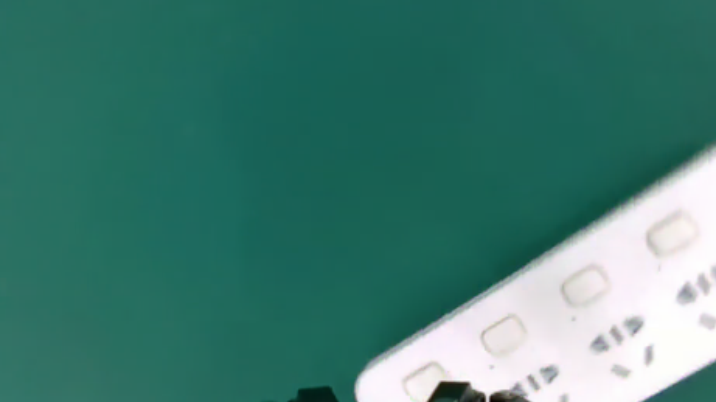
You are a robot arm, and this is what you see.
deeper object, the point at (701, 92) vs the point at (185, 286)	the point at (185, 286)
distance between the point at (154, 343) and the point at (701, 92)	31 centimeters
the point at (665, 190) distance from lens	31 centimeters
